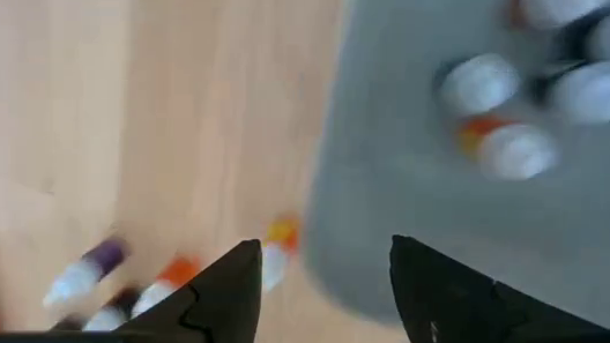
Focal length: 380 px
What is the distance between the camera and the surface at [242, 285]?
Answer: 7.8 cm
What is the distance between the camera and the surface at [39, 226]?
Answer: 24.9 cm
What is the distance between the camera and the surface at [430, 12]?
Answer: 15.7 cm
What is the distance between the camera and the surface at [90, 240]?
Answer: 24.2 cm
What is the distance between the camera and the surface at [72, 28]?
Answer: 19.4 cm
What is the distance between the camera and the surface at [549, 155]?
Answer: 16.5 cm
